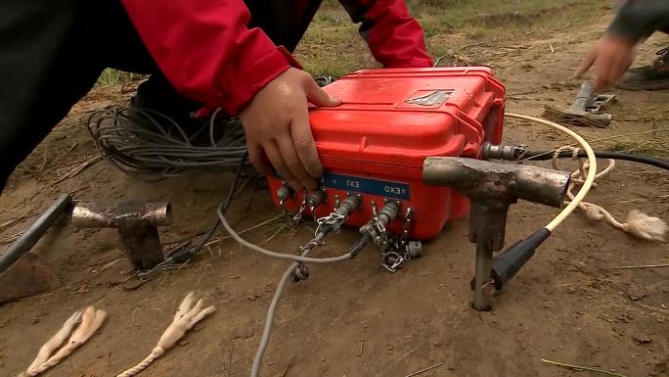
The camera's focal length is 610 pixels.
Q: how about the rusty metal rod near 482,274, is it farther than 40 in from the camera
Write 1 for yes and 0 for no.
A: 0
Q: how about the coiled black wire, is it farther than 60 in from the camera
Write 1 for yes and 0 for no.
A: 0
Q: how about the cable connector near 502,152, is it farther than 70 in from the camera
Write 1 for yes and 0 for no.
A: 0
